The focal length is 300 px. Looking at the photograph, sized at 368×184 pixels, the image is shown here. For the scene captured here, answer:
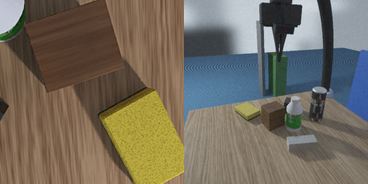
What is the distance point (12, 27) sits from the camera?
240 millimetres

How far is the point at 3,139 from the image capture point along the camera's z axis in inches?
12.60

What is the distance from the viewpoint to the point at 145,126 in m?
0.323

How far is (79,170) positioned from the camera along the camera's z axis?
34.1cm

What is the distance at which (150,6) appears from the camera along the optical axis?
1.107 feet

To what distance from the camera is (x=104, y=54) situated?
0.250 meters

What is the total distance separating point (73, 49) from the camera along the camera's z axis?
0.803 feet

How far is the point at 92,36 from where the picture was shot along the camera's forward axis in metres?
0.247

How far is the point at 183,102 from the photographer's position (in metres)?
0.356
